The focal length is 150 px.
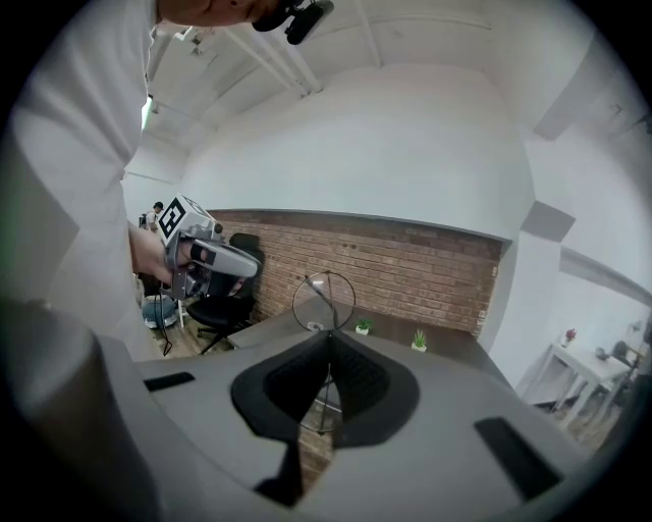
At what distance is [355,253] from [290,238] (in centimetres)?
63.4

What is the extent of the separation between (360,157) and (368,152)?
0.225 ft

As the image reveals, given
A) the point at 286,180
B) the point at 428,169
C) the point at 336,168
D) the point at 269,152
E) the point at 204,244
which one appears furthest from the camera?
the point at 269,152

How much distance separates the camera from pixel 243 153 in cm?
162.3

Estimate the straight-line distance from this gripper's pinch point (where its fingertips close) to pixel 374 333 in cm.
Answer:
77.7

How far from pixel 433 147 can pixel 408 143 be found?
17.1cm

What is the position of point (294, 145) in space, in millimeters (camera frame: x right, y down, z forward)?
(-331, -1044, 1239)

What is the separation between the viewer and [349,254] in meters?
1.157

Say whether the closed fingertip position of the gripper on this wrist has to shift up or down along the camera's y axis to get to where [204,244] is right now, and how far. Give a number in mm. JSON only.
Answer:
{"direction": "up", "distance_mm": 71}

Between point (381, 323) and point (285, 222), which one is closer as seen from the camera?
point (381, 323)

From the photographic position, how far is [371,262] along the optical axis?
3.568 ft

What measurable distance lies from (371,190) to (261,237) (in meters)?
1.236

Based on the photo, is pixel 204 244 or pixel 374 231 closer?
pixel 204 244

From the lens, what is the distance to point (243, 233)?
1603 mm

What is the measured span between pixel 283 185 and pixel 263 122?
115.4cm

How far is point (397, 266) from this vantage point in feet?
3.302

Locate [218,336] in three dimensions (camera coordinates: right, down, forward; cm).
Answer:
(-115.4, 83.0, 127.6)

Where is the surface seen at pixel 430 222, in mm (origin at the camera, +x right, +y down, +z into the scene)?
(590, -200, 803)

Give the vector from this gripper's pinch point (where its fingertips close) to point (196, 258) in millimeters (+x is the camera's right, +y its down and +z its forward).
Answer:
(-196, -50, 82)

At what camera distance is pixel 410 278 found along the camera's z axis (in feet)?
3.184

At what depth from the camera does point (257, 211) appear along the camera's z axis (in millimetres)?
1634

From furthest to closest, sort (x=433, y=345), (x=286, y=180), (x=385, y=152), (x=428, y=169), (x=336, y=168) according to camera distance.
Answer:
1. (x=286, y=180)
2. (x=336, y=168)
3. (x=385, y=152)
4. (x=428, y=169)
5. (x=433, y=345)

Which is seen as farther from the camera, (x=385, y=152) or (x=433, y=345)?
(x=385, y=152)

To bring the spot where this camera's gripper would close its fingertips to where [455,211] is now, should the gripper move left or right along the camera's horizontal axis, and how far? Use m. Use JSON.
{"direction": "right", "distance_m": 0.739}

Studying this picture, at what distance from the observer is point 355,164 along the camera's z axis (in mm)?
995

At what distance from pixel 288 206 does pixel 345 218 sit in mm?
499

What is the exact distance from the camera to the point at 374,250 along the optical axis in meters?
1.078
